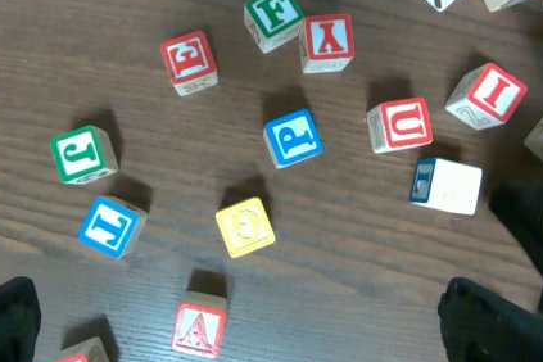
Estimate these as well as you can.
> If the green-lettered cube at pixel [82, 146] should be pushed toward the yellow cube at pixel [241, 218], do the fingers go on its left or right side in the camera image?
left
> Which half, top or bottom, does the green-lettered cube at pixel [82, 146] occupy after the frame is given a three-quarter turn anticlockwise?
top
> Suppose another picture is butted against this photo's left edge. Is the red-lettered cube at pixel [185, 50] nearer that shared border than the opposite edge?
yes
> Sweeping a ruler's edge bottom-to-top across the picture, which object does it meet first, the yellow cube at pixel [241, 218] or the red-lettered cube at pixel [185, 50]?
the yellow cube
